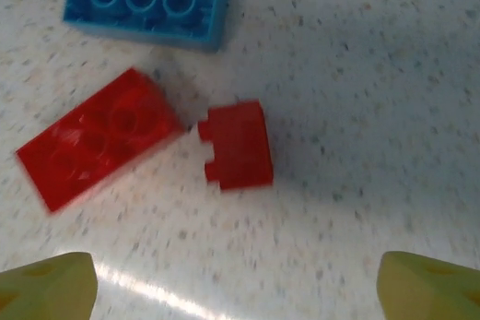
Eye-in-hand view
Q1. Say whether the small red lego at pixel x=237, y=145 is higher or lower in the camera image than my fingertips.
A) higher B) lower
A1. A

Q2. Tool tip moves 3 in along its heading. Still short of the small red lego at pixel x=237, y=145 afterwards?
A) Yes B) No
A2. B

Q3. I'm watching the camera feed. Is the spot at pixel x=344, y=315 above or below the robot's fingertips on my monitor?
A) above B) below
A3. B

